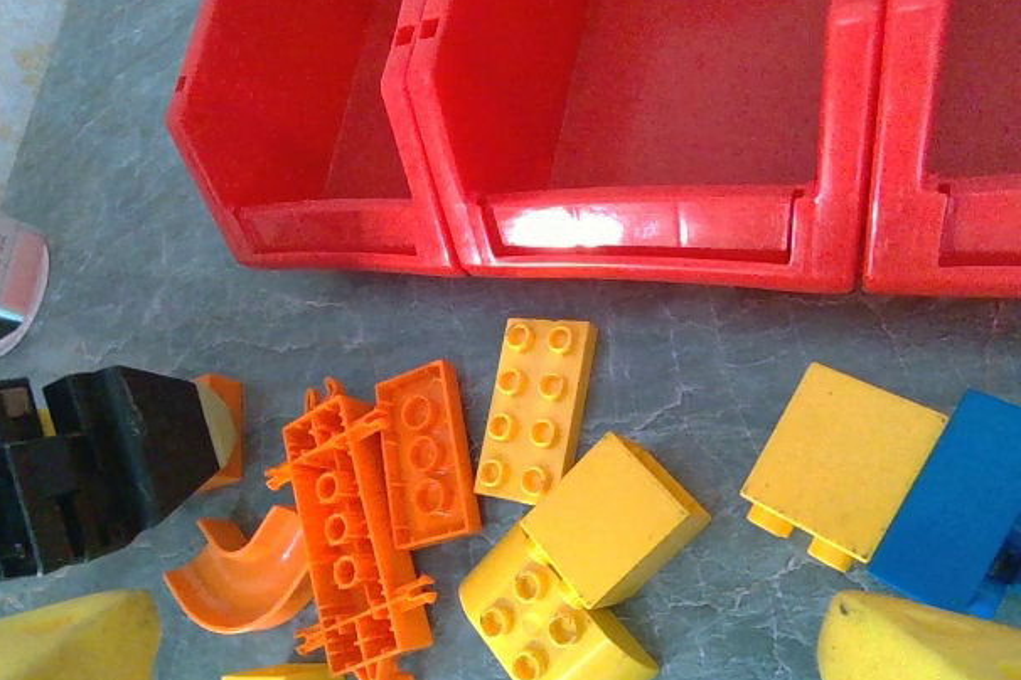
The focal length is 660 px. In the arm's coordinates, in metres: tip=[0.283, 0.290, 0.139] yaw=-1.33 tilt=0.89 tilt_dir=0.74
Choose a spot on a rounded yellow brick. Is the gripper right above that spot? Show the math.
Rounded yellow brick: at (558, 633)
Where the gripper would land: (703, 599)
Error right in the picture: about -0.037 m
Error up in the picture: about -0.009 m
Picture right, in the arm's axes = (cos(yaw), sin(yaw)) = (cos(-1.33), sin(-1.33)) = (0.238, -0.971)
Picture up, in the arm's axes = (-sin(yaw), cos(yaw)) = (0.971, 0.238)
Move = error right * picture right + error up * picture up = -0.037 * (0.238, -0.971) + (-0.009) * (0.971, 0.238) = (-0.018, 0.034) m
New position = tip + move = (0.283, 0.290) + (-0.018, 0.034) = (0.265, 0.324) m
Distance to move = sqrt((-0.018)^2 + 0.034^2) = 0.038 m
Lined up (within 0.02 m)? 0.038 >= 0.02, so no
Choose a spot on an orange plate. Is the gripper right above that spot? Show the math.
Orange plate: at (428, 450)
Where the gripper would land: (703, 599)
Error right in the picture: about -0.091 m
Error up in the picture: about 0.051 m
Picture right, in the arm's axes = (cos(yaw), sin(yaw)) = (cos(-1.33), sin(-1.33)) = (0.238, -0.971)
Picture up, in the arm's axes = (-sin(yaw), cos(yaw)) = (0.971, 0.238)
Move = error right * picture right + error up * picture up = -0.091 * (0.238, -0.971) + 0.051 * (0.971, 0.238) = (0.028, 0.100) m
New position = tip + move = (0.283, 0.290) + (0.028, 0.100) = (0.311, 0.390) m
Distance to move = sqrt(0.028^2 + 0.100^2) = 0.104 m
Lined up (within 0.02 m)? 0.104 >= 0.02, so no
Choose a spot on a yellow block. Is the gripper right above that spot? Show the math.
Yellow block: at (614, 517)
Where the gripper would land: (703, 599)
Error right in the picture: about -0.014 m
Error up in the picture: about 0.022 m
Picture right, in the arm's axes = (cos(yaw), sin(yaw)) = (cos(-1.33), sin(-1.33)) = (0.238, -0.971)
Picture up, in the arm's axes = (-sin(yaw), cos(yaw)) = (0.971, 0.238)
Move = error right * picture right + error up * picture up = -0.014 * (0.238, -0.971) + 0.022 * (0.971, 0.238) = (0.018, 0.019) m
New position = tip + move = (0.283, 0.290) + (0.018, 0.019) = (0.301, 0.309) m
Distance to move = sqrt(0.018^2 + 0.019^2) = 0.026 m
Lined up (within 0.02 m)? 0.026 >= 0.02, so no
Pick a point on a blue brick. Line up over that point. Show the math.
Blue brick: at (962, 500)
Where the gripper would land: (703, 599)
Error right in the picture: about 0.065 m
Error up in the picture: about 0.021 m
Picture right, in the arm's axes = (cos(yaw), sin(yaw)) = (cos(-1.33), sin(-1.33)) = (0.238, -0.971)
Picture up, in the arm's axes = (-sin(yaw), cos(yaw)) = (0.971, 0.238)
Move = error right * picture right + error up * picture up = 0.065 * (0.238, -0.971) + 0.021 * (0.971, 0.238) = (0.036, -0.058) m
New position = tip + move = (0.283, 0.290) + (0.036, -0.058) = (0.319, 0.232) m
Distance to move = sqrt(0.036^2 + (-0.058)^2) = 0.068 m
Already lined up (within 0.02 m)? 0.068 >= 0.02, so no
